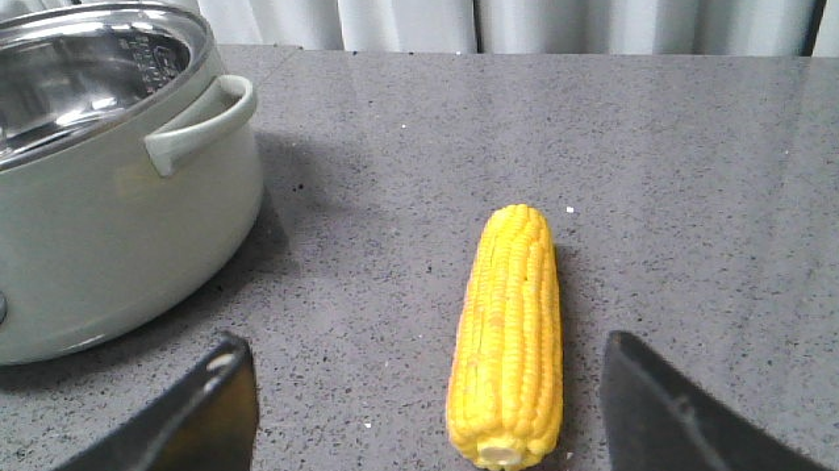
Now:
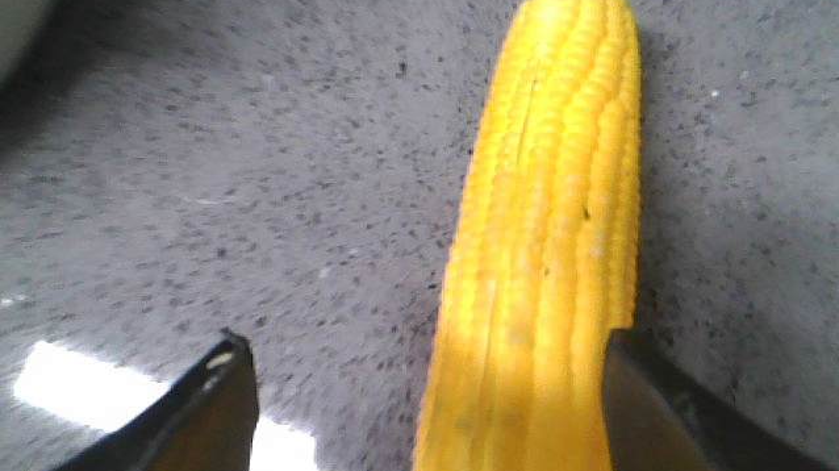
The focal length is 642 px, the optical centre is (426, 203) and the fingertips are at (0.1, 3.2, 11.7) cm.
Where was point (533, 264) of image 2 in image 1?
[501, 297]
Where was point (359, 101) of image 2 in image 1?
[406, 284]
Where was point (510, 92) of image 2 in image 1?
[485, 245]
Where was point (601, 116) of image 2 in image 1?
[530, 246]
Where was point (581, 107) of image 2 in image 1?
[520, 241]
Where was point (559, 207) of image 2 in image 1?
[512, 275]
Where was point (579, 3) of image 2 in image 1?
[515, 209]
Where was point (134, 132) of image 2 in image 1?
[276, 307]
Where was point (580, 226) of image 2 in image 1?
[524, 283]
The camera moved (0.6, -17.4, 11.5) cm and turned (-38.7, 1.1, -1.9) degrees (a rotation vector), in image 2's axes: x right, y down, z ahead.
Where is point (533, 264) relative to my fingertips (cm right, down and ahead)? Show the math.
In image 1: (501, 297)
Lens distortion: small
With the camera's turn undone = (501, 297) rotated by (38.7, -1.1, 1.9) degrees = (503, -170)
Disparity in y = -170 - 264 = -434 px
Pixels from centre = -170 - 203 = -373 px
Depth = (focal length × move down - pixels from centre × move ahead) / disparity = (642 × (-17.4) - (-373) × 11.5) / (-434) = (-11170.8 - (-4289.5)) / (-434) = -6881.3 / (-434) = 15.9 cm
Right of the camera = (x - centre x) × depth / focal length = (533 - 426) × 15.9 / 642 = 2.6 cm
Down from the camera = (y - centre y) × depth / focal length = (264 - 203) × 15.9 / 642 = 1.5 cm
Offset = (right, down, depth) - fingertips = (2.6, 1.5, 15.9) - (0.1, 3.2, 11.7) = (2.5, -1.7, 4.2) cm
Between the fingers? no
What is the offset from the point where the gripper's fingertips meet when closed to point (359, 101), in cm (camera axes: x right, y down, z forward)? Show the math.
In image 1: (406, 284)
Lens distortion: small
With the camera's turn undone = (406, 284) rotated by (38.7, -1.1, 1.9) degrees = (394, -192)
Disparity in y = -192 - 101 = -293 px
Pixels from centre = -192 - 203 = -395 px
Depth = (focal length × move down - pixels from centre × move ahead) / disparity = (642 × (-17.4) - (-395) × 11.5) / (-293) = (-11170.8 - (-4542.5)) / (-293) = -6628.3 / (-293) = 22.6 cm
Right of the camera = (x - centre x) × depth / focal length = (359 - 426) × 22.6 / 642 = -2.4 cm
Down from the camera = (y - centre y) × depth / focal length = (101 - 203) × 22.6 / 642 = -3.6 cm
Offset = (right, down, depth) - fingertips = (-2.4, -3.6, 22.6) - (0.1, 3.2, 11.7) = (-2.5, -6.8, 10.9) cm
Between the fingers? no
